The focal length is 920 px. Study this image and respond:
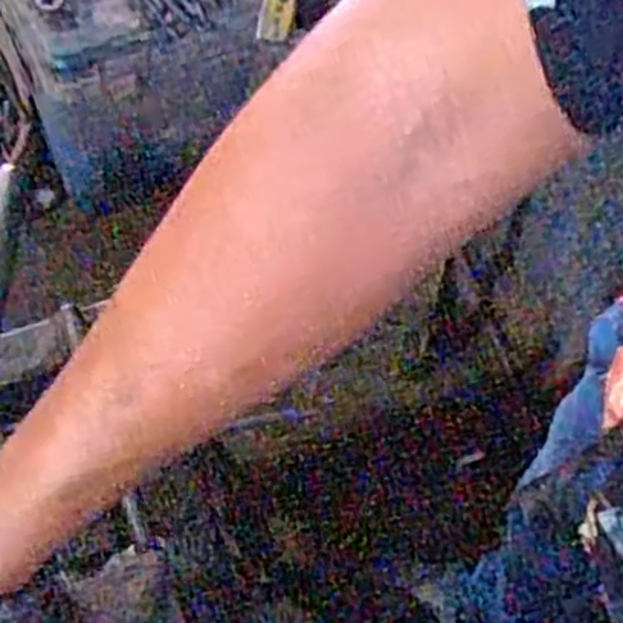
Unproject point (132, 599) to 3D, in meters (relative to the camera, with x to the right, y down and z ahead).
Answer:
(-0.120, 0.193, 0.597)

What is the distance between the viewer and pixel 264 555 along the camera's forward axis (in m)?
0.607

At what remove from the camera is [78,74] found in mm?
1243

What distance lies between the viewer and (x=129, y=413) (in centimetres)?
30.8

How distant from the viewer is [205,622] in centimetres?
59.9

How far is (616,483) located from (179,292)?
33.0cm

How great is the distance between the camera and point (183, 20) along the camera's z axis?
50.09 inches

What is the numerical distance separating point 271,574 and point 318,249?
1.233 ft

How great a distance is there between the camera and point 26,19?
1251 millimetres

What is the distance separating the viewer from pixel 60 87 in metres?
1.245

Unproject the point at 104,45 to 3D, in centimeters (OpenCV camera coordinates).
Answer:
(-28.0, -35.7, 124.4)

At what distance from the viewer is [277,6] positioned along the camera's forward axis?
3.493 feet

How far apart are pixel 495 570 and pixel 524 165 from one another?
0.396 meters

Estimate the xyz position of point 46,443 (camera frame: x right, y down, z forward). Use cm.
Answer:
(-9.8, 4.9, 32.8)

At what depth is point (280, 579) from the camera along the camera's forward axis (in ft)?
1.998
